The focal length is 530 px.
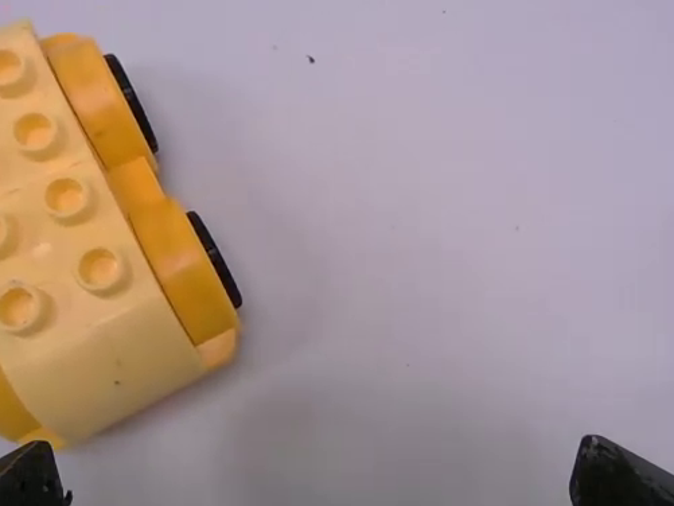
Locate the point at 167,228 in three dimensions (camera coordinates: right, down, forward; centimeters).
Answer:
(-3.6, -0.5, 11.0)

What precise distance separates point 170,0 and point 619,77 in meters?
0.145

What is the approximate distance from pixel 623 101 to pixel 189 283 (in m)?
0.149

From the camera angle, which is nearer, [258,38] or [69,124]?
[69,124]

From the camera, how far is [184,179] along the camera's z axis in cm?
14.7

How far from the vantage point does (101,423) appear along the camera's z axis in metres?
0.106

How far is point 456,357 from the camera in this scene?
14.2cm

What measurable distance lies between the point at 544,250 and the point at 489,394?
0.045 metres

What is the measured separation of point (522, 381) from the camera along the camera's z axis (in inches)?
5.62

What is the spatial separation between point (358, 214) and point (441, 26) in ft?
0.234

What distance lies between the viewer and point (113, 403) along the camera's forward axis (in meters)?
0.104

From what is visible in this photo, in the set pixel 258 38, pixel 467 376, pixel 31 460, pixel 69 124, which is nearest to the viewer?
pixel 31 460

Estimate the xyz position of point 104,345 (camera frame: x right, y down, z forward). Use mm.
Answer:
(-44, 17, 97)

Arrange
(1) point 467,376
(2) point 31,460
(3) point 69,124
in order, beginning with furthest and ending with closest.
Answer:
1. (1) point 467,376
2. (3) point 69,124
3. (2) point 31,460

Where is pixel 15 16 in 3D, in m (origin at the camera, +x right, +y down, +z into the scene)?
(-0.096, -0.071, 0.155)

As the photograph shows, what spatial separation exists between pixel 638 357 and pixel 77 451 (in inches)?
5.94

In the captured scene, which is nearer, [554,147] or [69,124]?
[69,124]

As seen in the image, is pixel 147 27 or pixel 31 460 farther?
pixel 147 27

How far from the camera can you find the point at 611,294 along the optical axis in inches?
6.04

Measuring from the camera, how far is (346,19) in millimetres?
169

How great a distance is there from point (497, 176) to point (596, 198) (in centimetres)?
3.1

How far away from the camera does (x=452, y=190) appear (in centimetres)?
15.7

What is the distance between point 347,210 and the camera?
0.151 m
